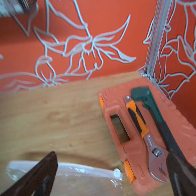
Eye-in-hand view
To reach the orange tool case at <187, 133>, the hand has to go right.
